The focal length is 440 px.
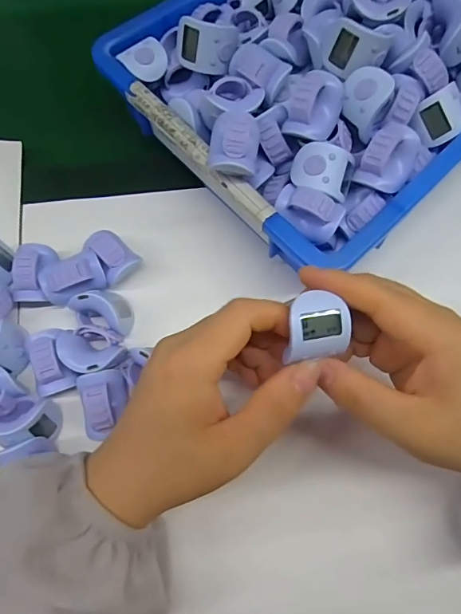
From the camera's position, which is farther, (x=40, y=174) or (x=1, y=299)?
(x=40, y=174)

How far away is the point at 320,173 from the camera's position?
27.3cm

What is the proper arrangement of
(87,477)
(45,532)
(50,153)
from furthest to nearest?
(50,153) > (87,477) > (45,532)

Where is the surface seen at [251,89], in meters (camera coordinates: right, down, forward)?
(0.014, -0.144, 0.294)

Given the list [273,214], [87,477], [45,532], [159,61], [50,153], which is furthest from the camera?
[50,153]

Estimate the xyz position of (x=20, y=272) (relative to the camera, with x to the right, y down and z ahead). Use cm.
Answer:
(-14.0, -2.3, 29.4)

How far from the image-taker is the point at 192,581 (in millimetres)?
260

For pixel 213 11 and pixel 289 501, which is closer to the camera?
pixel 289 501

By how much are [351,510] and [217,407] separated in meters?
0.13

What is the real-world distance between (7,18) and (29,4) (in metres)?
0.07

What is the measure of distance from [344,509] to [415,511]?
0.04 metres

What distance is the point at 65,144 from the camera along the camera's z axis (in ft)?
5.08

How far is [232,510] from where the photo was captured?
0.28 metres

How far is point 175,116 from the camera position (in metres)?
0.29

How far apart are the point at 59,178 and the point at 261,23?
4.864 feet

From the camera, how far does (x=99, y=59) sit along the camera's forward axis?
323mm

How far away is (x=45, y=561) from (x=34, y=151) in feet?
5.41

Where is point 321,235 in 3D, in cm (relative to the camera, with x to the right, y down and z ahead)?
(5.7, -4.4, 27.4)

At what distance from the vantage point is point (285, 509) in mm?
279

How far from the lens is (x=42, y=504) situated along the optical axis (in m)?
0.20

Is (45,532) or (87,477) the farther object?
(87,477)

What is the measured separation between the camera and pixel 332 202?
0.27 metres

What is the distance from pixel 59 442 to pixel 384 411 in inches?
7.97
